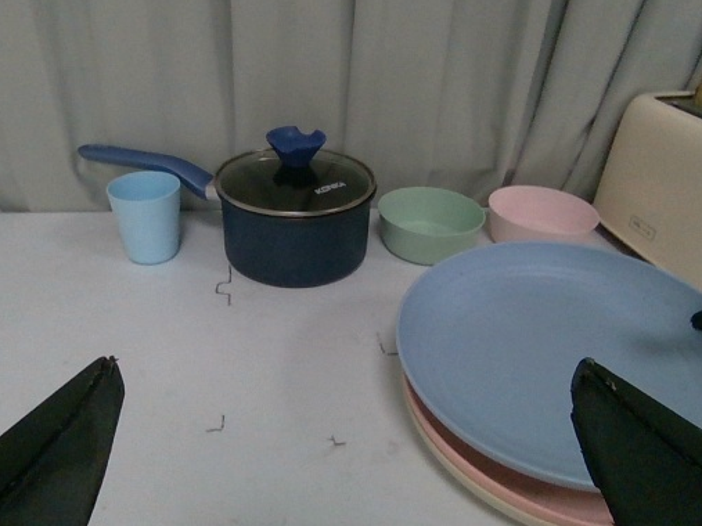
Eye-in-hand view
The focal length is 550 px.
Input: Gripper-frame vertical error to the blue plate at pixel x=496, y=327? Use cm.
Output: 21.7 cm down.
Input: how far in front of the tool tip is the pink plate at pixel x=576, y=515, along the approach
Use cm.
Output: 12.3 cm.
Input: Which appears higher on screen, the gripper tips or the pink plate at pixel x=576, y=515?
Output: The gripper tips.
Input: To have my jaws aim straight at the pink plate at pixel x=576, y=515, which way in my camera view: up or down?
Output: Down.
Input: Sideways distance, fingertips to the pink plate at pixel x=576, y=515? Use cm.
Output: 16.4 cm right.
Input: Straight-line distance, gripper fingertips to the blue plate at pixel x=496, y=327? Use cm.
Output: 39.4 cm.
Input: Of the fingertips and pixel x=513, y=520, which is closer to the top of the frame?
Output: The fingertips.
